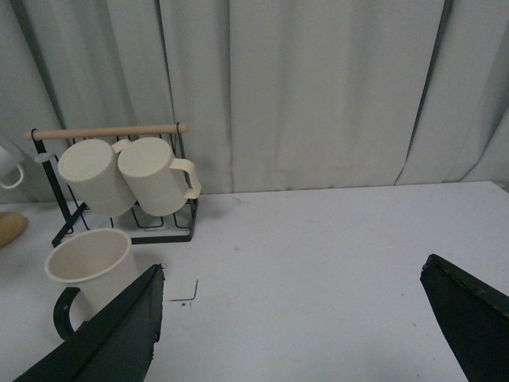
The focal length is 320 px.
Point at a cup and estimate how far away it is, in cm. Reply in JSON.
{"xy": [149, 166], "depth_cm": 42.4}
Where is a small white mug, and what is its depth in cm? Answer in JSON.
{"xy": [9, 162], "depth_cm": 51.1}
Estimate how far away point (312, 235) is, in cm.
53.7
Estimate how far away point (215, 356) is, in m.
0.352
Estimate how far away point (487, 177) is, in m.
0.672
